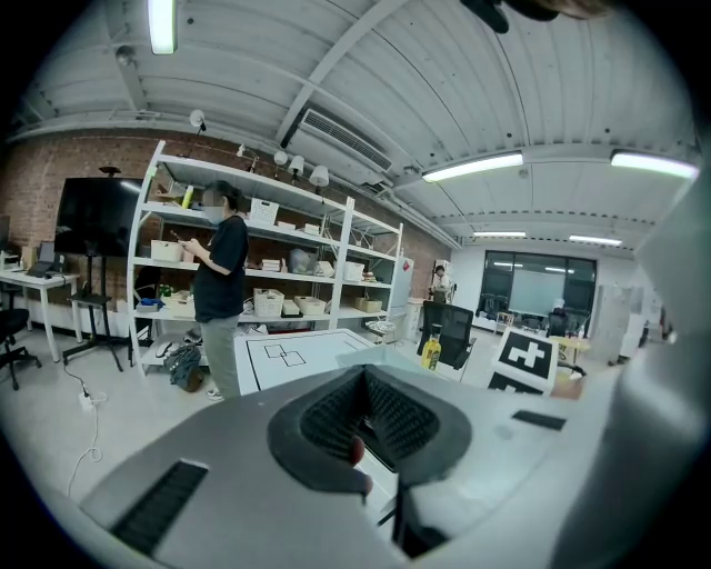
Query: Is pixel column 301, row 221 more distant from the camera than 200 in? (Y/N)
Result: N
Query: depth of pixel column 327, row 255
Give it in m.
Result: About 2.407 m
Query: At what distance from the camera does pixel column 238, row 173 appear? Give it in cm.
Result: About 111.8 cm
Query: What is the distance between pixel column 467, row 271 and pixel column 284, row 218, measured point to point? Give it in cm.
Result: About 531.7 cm
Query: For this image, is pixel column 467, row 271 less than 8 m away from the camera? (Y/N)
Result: Y
